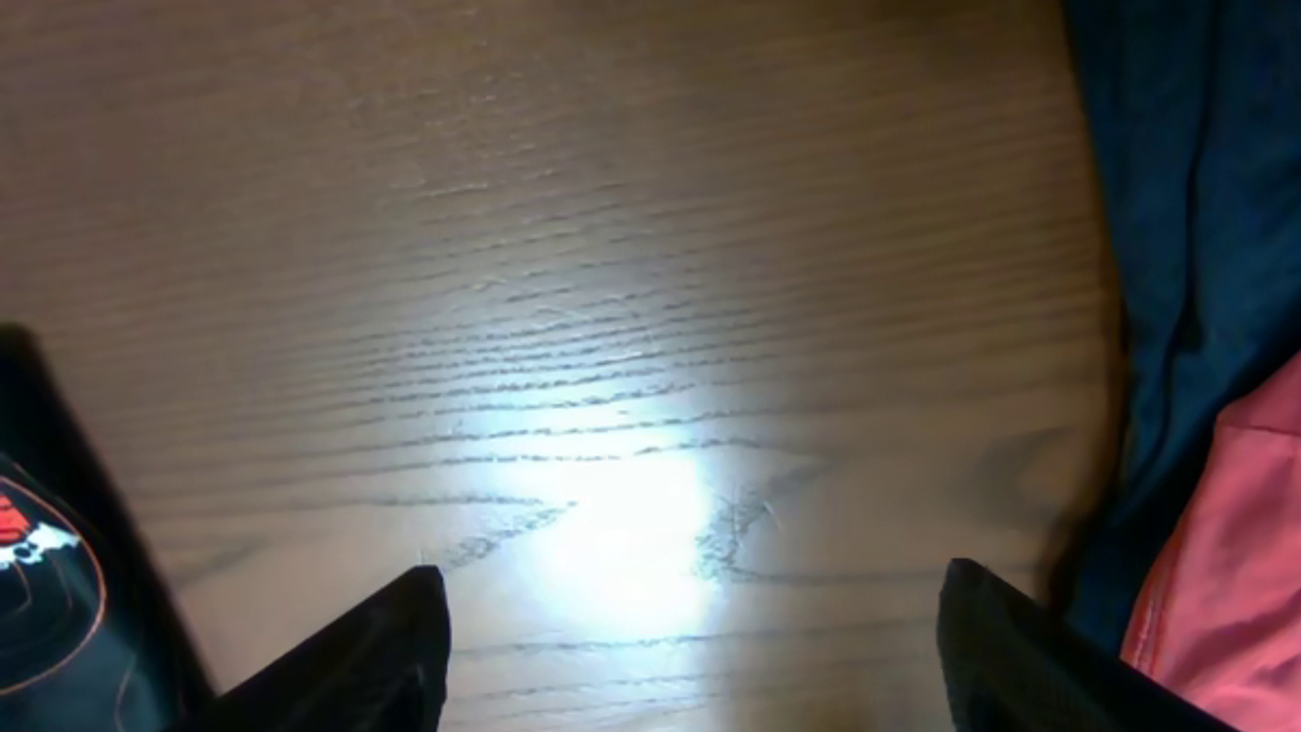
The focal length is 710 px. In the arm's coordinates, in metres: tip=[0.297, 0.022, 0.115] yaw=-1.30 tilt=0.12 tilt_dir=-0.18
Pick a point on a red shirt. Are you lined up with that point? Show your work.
Red shirt: at (1282, 541)
Where the gripper would land: (669, 343)
Offset right in the image ≈ 0.162 m
Offset up in the image ≈ -0.040 m
Image right, in the arm's axes = (cos(yaw), sin(yaw)) = (cos(-1.30), sin(-1.30)) = (0.267, -0.964)
Image up, in the arm's axes = (-sin(yaw), cos(yaw)) = (0.964, 0.267)
Move = offset right × image right + offset up × image up = 0.162 × (0.267, -0.964) + (-0.040) × (0.964, 0.267) = (0.005, -0.167) m
New position = tip + move = (0.297, 0.022) + (0.005, -0.167) = (0.302, -0.145) m
Distance to move = √(0.005² + (-0.167)²) = 0.167 m
Lined up (within 0.02 m)? 0.167 ≥ 0.02, so no
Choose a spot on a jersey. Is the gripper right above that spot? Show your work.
Jersey: at (44, 604)
Where the gripper would land: (669, 343)
Offset right in the image ≈ -0.203 m
Offset up in the image ≈ -0.086 m
Image right, in the arm's axes = (cos(yaw), sin(yaw)) = (cos(-1.30), sin(-1.30)) = (0.267, -0.964)
Image up, in the arm's axes = (-sin(yaw), cos(yaw)) = (0.964, 0.267)
Move = offset right × image right + offset up × image up = -0.203 × (0.267, -0.964) + (-0.086) × (0.964, 0.267) = (-0.137, 0.173) m
New position = tip + move = (0.297, 0.022) + (-0.137, 0.173) = (0.160, 0.195) m
Distance to move = √((-0.137)² + 0.173²) = 0.221 m
Lined up (within 0.02 m)? 0.221 ≥ 0.02, so no
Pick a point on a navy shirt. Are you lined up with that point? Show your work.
Navy shirt: at (1239, 192)
Where the gripper would land: (669, 343)
Offset right in the image ≈ 0.144 m
Offset up in the image ≈ 0.049 m
Image right, in the arm's axes = (cos(yaw), sin(yaw)) = (cos(-1.30), sin(-1.30)) = (0.267, -0.964)
Image up, in the arm's axes = (-sin(yaw), cos(yaw)) = (0.964, 0.267)
Move = offset right × image right + offset up × image up = 0.144 × (0.267, -0.964) + 0.049 × (0.964, 0.267) = (0.086, -0.126) m
New position = tip + move = (0.297, 0.022) + (0.086, -0.126) = (0.383, -0.104) m
Distance to move = √(0.086² + (-0.126)²) = 0.153 m
Lined up (within 0.02 m)? 0.153 ≥ 0.02, so no
